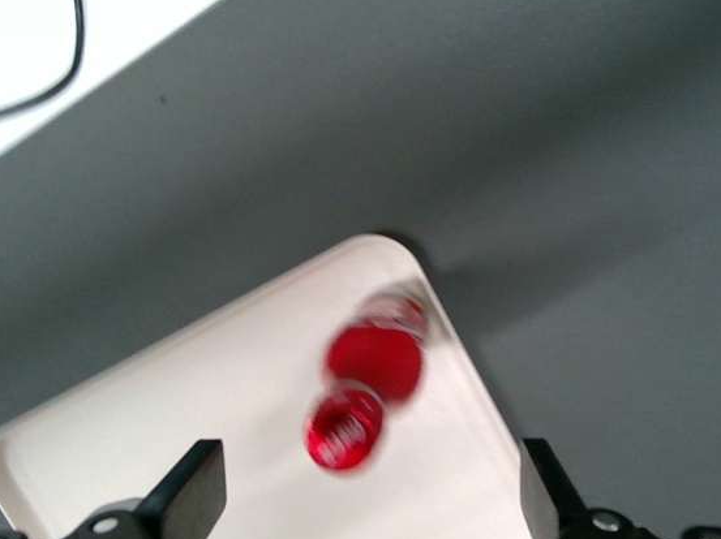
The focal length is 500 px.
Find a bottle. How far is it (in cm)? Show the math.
Location: (373, 366)
Edge pixels: (326, 353), (399, 405)
Span in the image = sqrt((399 - 326)**2 + (405 - 353)**2) = 90 px
Actual span ~ 4.3 cm
Depth = focal length * actual span / span in the image = 500 * 4.3 / 90 = 23.9 cm
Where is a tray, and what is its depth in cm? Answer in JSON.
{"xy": [428, 517], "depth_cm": 36.2}
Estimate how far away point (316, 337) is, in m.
0.352
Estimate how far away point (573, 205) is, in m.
0.330
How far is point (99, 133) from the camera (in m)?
0.343
